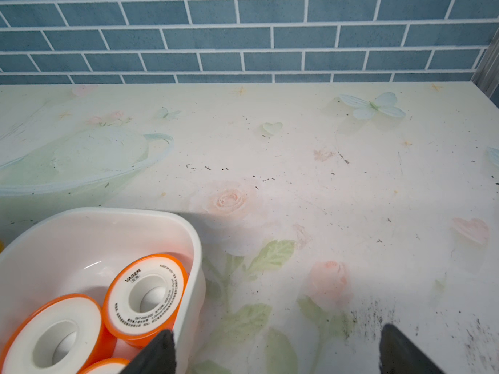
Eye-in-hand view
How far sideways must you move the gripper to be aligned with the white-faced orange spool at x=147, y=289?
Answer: Left 117 mm
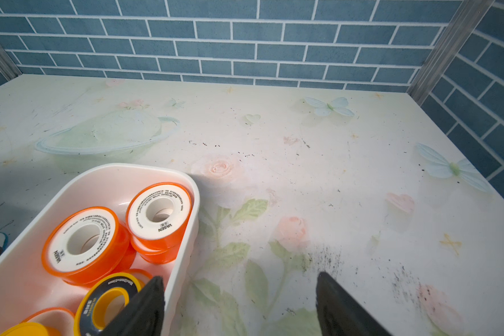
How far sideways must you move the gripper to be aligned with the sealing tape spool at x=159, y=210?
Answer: Left 96 mm
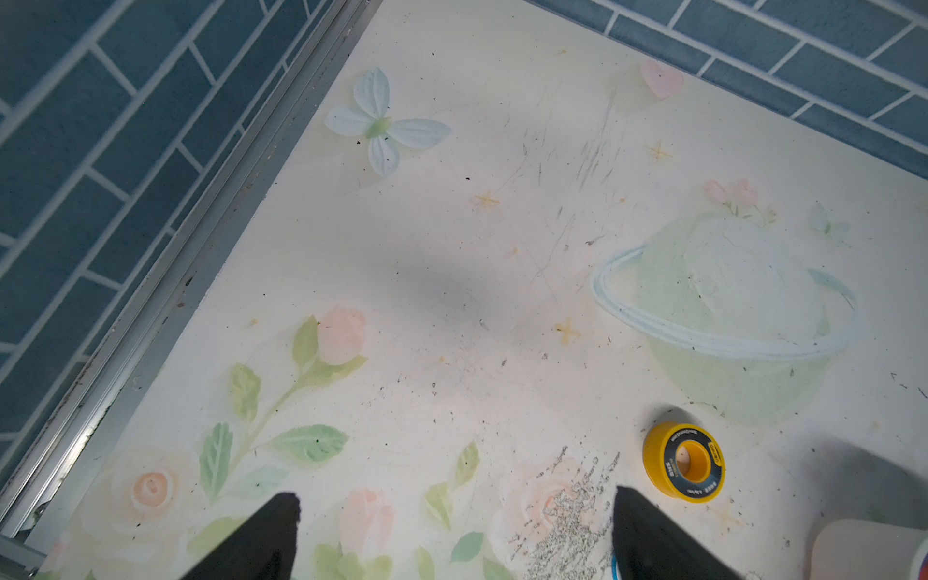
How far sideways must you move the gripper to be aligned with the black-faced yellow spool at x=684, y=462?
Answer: Right 188 mm
